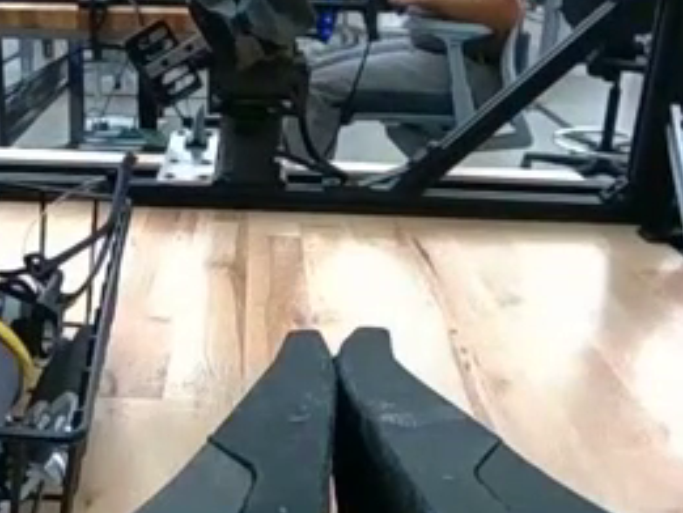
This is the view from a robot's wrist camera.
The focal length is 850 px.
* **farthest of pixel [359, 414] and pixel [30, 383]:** pixel [30, 383]
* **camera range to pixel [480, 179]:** 81.6 cm
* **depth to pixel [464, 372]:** 50.4 cm
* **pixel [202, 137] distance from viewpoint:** 85.8 cm
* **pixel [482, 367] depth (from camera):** 51.4 cm
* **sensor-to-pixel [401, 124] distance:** 274.1 cm
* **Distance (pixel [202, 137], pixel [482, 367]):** 45.2 cm
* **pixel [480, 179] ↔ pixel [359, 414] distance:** 74.9 cm
